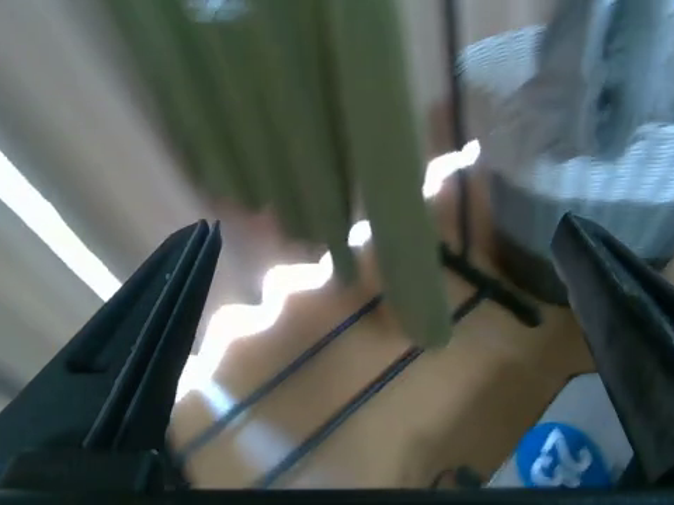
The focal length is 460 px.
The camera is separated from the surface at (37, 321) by 68.3 cm.
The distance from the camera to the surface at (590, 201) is 66.8 cm.
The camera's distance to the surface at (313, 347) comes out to 90.5 cm.
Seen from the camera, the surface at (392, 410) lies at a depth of 79.8 cm.
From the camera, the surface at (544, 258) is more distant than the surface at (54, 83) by 25.8 cm.
